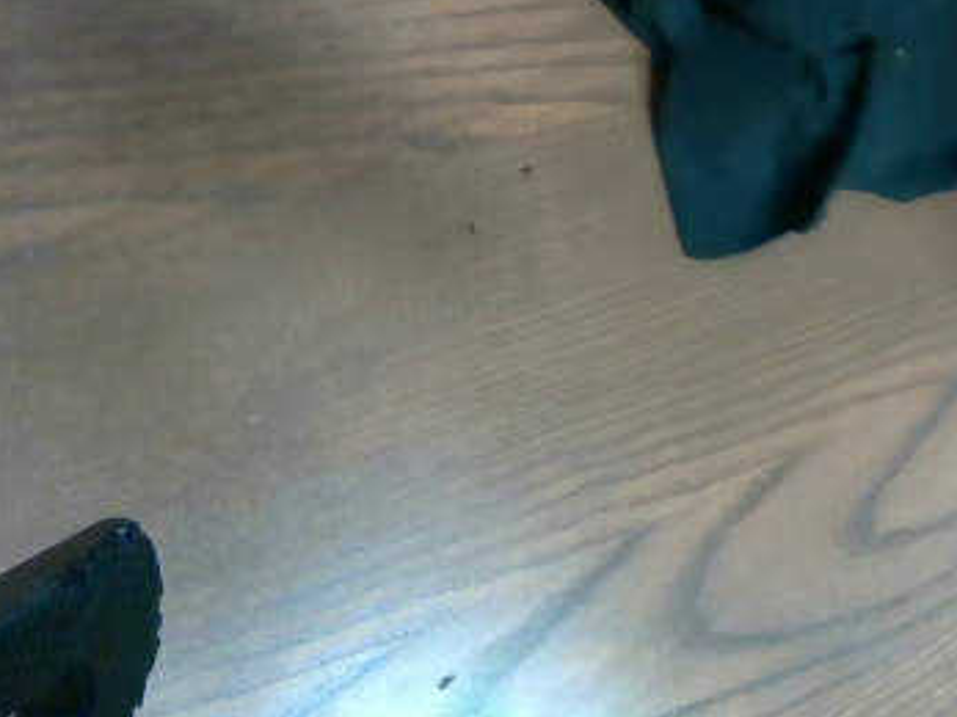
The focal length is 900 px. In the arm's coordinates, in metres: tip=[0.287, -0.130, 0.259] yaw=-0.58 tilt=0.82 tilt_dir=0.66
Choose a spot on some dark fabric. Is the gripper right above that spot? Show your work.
Dark fabric: pixel (878, 34)
Where the gripper would land: (325, 538)
Gap right in the picture ≈ 0.228 m
Gap up in the picture ≈ 0.229 m
Picture right, in the arm's axes = (cos(yaw), sin(yaw)) = (cos(-0.58), sin(-0.58)) = (0.836, -0.548)
Picture up, in the arm's axes = (-sin(yaw), cos(yaw)) = (0.548, 0.836)
Move = gap right * picture right + gap up * picture up = 0.228 * (0.836, -0.548) + 0.229 * (0.548, 0.836) = (0.316, 0.066) m
New position = tip + move = (0.287, -0.130) + (0.316, 0.066) = (0.603, -0.064) m
Length of the move = sqrt(0.316^2 + 0.066^2) = 0.323 m
Lined up (within 0.02 m)? 0.323 >= 0.02, so no
